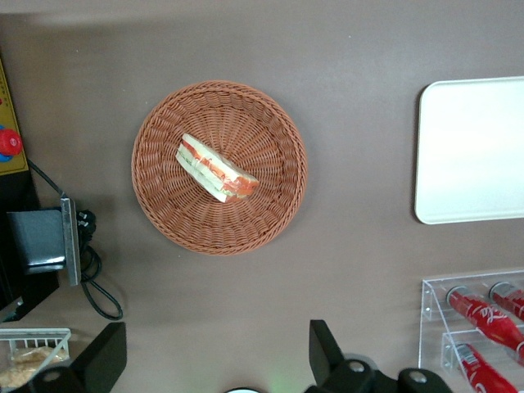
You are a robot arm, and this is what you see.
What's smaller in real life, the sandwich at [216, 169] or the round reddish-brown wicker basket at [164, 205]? sandwich
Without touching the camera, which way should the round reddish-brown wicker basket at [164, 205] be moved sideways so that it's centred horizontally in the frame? right
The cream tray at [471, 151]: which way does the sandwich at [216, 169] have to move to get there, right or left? right
